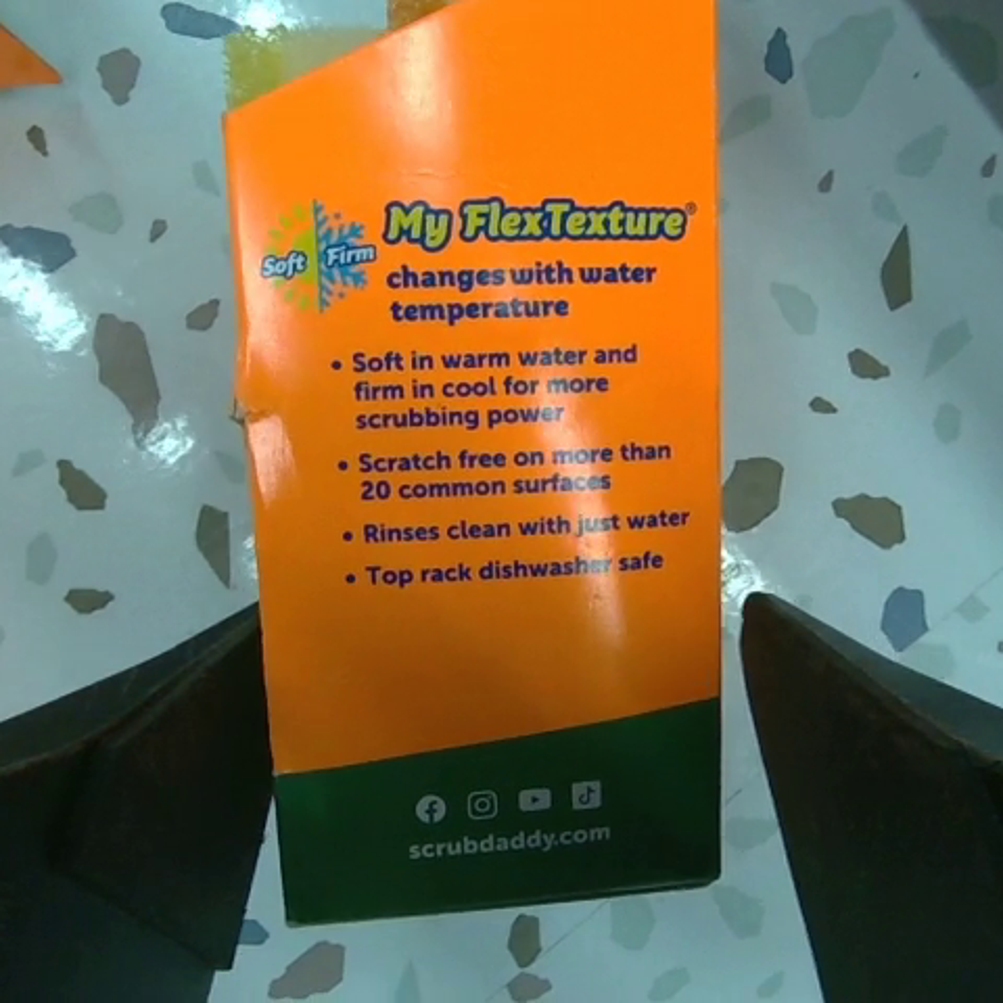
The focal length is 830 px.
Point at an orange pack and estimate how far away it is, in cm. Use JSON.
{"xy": [475, 203], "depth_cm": 10.5}
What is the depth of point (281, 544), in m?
0.109
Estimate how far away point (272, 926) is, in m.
0.193
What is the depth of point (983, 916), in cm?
7.1
